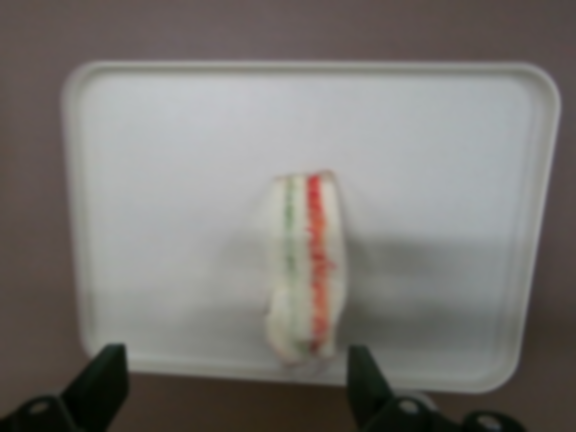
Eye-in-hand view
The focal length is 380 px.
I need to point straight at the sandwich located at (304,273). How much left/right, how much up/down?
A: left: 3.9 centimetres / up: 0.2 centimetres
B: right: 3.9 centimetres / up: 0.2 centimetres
B
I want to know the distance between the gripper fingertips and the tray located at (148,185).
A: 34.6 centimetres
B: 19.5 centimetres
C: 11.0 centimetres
B
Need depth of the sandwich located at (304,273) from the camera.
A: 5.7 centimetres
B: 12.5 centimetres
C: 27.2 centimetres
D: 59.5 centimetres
C
